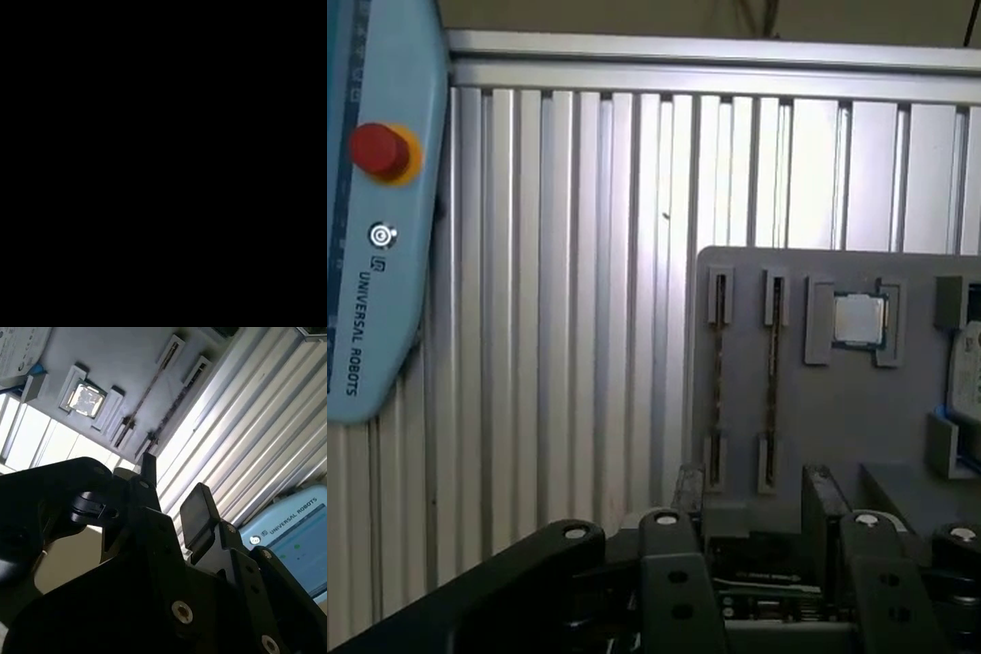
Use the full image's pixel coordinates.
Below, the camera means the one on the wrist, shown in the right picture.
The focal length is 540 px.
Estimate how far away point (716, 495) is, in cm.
37.0
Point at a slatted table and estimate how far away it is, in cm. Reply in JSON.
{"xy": [551, 272], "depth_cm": 36.6}
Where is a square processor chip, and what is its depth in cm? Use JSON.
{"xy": [860, 321], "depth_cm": 35.1}
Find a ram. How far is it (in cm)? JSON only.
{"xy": [719, 375], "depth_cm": 36.1}
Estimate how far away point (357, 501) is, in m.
0.378
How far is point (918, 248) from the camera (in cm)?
36.2
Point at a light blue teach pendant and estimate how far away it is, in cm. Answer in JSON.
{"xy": [348, 203], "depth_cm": 33.1}
